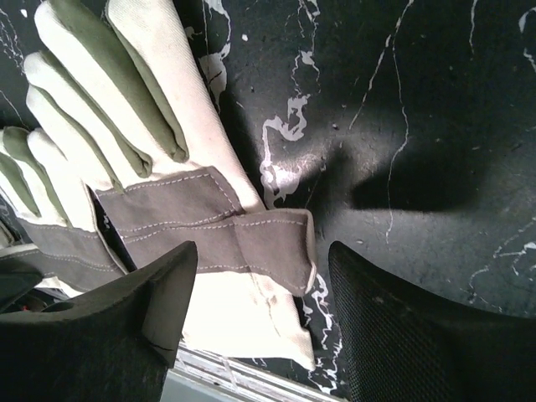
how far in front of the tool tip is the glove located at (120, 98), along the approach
approximately 65 mm
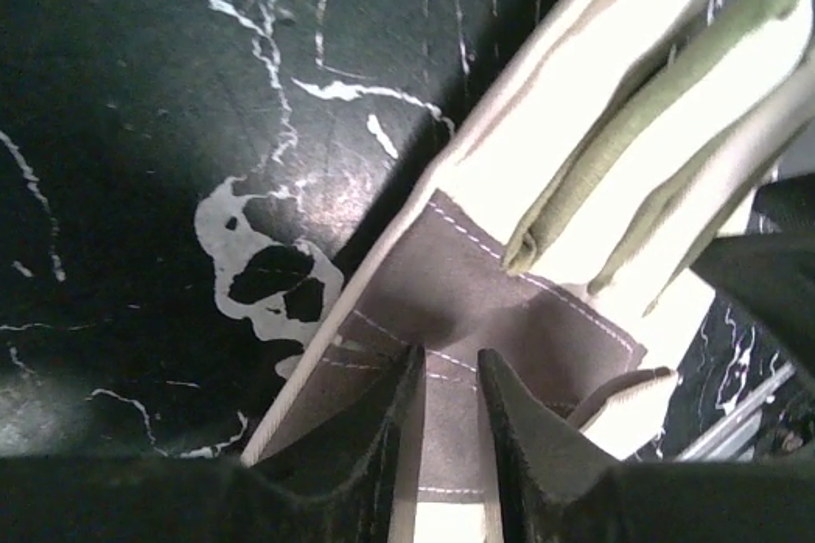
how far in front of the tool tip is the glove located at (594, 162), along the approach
approximately 30 mm
